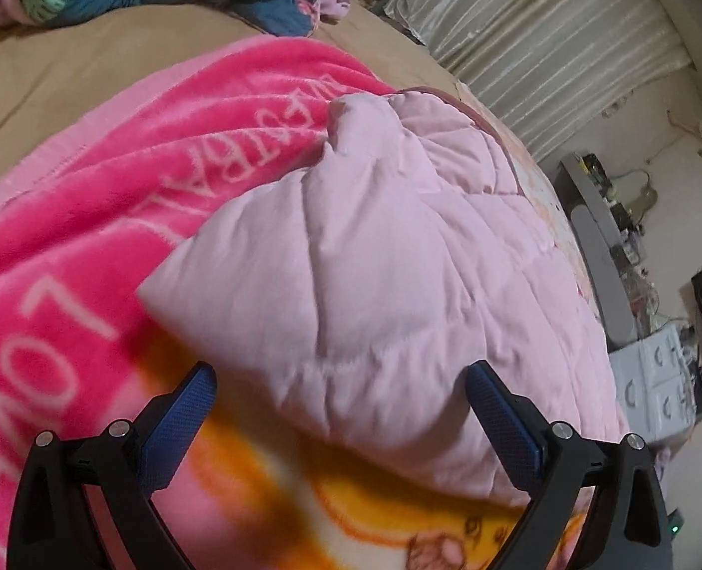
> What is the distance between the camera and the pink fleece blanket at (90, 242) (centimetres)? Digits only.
11.8
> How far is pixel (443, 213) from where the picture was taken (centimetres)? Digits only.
15.7
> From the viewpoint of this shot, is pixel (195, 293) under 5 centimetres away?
no
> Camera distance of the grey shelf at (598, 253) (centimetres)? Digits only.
149.8
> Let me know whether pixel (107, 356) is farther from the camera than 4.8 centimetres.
yes
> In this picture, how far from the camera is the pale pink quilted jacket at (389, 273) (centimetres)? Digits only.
10.4
